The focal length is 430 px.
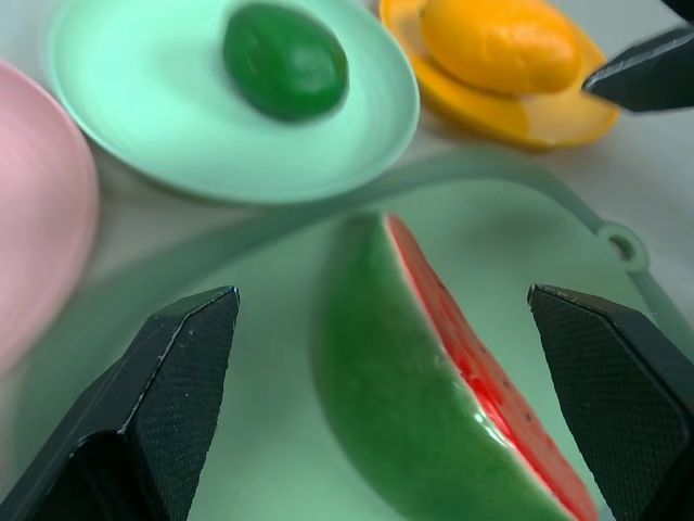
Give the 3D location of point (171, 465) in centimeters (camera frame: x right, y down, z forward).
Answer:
(-2.7, 3.2, 6.6)

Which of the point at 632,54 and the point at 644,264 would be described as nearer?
the point at 632,54

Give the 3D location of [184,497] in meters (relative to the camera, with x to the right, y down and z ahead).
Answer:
(-0.027, 0.039, 0.070)

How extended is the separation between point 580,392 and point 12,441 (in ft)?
0.55

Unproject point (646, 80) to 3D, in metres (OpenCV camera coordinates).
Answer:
(0.103, -0.063, 0.145)

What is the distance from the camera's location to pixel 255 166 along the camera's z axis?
0.705 ft

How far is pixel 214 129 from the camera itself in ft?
0.72

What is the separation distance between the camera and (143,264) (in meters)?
0.18

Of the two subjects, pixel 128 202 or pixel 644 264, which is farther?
pixel 644 264

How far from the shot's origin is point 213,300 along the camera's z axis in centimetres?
8.7

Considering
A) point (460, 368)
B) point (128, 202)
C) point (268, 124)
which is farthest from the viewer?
point (268, 124)

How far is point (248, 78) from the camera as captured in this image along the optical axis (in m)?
0.22

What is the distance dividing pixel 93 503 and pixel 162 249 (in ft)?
0.46

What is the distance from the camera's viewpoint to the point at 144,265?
176 millimetres

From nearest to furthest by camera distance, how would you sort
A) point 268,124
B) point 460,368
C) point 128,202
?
1. point 460,368
2. point 128,202
3. point 268,124

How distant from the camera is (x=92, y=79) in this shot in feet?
0.67

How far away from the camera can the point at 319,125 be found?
0.792ft

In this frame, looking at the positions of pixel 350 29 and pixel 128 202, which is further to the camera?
pixel 350 29

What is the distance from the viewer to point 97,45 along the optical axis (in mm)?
218

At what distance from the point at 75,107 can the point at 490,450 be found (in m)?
0.21

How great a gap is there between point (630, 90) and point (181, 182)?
0.598ft

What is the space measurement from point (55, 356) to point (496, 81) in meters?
0.28

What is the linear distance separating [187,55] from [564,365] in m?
0.25
